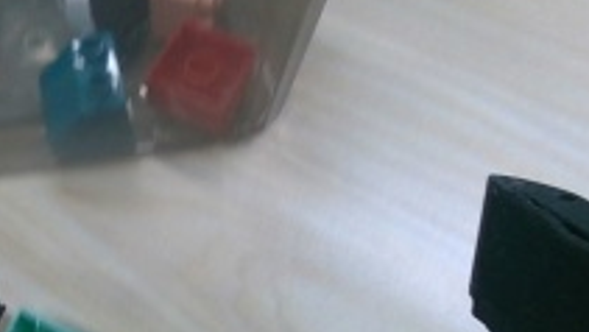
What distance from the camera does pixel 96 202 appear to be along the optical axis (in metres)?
0.220

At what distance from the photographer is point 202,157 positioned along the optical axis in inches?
9.27

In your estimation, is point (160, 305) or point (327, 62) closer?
point (160, 305)

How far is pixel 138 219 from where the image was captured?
0.220 m

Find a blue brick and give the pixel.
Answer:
(85,87)

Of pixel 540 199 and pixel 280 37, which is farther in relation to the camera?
pixel 280 37

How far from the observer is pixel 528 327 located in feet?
0.297

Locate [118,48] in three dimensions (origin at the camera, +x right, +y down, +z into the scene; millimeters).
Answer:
(-48, -32, 160)

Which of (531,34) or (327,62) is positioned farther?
(531,34)

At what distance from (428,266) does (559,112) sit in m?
0.090

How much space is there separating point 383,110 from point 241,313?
0.102m

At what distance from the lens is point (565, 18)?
0.292 m

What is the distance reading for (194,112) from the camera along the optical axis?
0.682 feet

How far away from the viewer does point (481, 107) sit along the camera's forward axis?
26.3 centimetres

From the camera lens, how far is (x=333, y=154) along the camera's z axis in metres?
0.243

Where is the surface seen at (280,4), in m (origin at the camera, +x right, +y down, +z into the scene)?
(-0.004, -0.044, 0.165)

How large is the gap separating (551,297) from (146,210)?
0.161m

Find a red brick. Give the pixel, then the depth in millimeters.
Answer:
(205, 73), 185 millimeters
